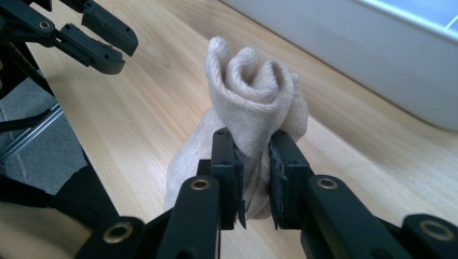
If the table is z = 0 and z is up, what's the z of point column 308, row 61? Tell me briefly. It's 0.000 m up.
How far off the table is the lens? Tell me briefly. The camera is at 0.183 m.
